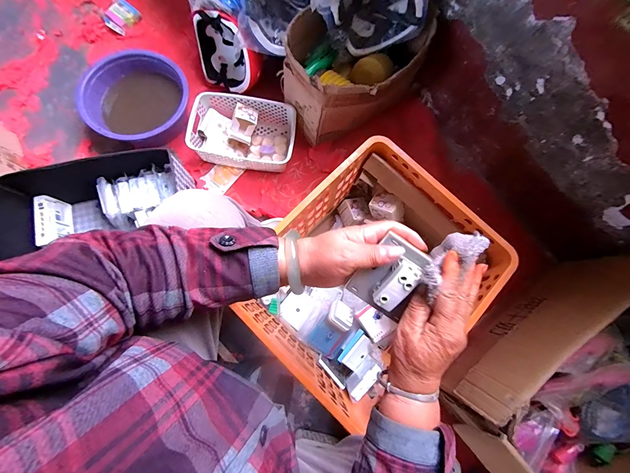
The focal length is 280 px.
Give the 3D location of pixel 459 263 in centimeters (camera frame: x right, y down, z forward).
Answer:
(14.6, 2.7, 28.7)

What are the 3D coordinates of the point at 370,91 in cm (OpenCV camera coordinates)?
(13.0, -34.0, 66.8)

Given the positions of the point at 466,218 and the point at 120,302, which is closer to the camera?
the point at 120,302

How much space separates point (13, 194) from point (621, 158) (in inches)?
54.94

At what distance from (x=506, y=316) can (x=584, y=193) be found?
35.7 cm

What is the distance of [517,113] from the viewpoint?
0.705m

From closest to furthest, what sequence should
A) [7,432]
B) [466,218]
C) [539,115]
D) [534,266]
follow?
[7,432], [466,218], [539,115], [534,266]

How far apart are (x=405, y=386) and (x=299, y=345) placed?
17.96 inches

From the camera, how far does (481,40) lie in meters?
0.672

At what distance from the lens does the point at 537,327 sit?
0.617 metres

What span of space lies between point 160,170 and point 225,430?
70.8 cm

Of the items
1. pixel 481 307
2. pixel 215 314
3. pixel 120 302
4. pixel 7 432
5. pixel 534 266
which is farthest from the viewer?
pixel 534 266

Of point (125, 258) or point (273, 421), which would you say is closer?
point (125, 258)

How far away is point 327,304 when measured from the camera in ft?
2.490

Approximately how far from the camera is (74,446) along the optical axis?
162 mm

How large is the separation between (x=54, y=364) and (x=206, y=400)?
123mm

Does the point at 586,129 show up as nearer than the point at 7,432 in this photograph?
No

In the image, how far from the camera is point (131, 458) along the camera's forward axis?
0.617ft

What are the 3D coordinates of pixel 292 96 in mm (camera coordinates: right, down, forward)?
(-65, -396, 804)

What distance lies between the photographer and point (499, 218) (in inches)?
35.38

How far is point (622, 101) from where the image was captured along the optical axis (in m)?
0.533

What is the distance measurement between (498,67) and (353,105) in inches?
13.72

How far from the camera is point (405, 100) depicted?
92.3 centimetres
